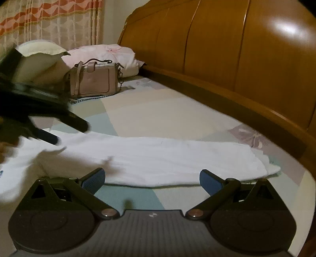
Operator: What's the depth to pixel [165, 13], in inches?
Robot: Approximately 23.9 inches.
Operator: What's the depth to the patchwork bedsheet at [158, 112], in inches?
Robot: Approximately 15.9 inches.
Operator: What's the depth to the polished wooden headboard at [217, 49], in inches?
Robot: Approximately 15.3 inches.
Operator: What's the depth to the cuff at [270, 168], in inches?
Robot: Approximately 7.7 inches.
